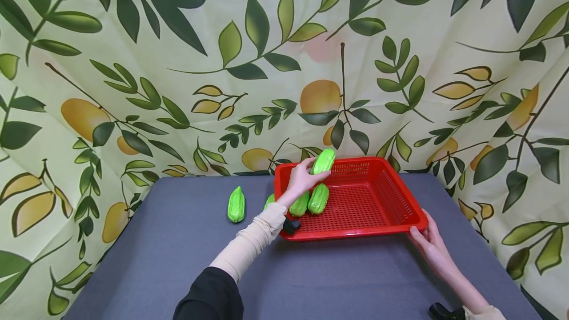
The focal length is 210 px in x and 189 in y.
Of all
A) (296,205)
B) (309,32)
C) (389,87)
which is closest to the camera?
(309,32)

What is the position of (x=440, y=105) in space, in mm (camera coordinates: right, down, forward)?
(399, -154, 522)

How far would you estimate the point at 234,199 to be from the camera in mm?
626

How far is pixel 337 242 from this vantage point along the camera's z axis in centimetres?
54.6

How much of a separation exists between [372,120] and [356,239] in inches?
14.33

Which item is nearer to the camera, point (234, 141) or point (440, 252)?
point (440, 252)

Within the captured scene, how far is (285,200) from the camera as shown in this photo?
43.5cm

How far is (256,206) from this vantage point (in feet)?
2.16

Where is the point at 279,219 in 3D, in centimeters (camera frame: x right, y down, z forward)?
(-0.8, 12.8, 40.2)

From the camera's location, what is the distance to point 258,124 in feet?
1.93

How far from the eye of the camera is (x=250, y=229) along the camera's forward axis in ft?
1.27

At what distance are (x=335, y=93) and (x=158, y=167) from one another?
0.66m

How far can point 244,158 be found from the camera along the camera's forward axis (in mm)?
700

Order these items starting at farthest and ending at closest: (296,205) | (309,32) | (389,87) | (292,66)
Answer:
(296,205) → (389,87) → (292,66) → (309,32)

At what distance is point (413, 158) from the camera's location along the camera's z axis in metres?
0.66

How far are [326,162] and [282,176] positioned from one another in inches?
5.64

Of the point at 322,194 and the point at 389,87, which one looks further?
the point at 322,194

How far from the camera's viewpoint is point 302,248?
0.55 metres

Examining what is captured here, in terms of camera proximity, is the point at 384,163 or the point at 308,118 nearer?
the point at 308,118

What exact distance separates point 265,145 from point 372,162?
1.130 ft

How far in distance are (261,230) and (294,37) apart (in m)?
0.42

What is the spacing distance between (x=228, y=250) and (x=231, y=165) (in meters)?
0.41

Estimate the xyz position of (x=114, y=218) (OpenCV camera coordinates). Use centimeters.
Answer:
(-44.4, 17.0, 54.2)
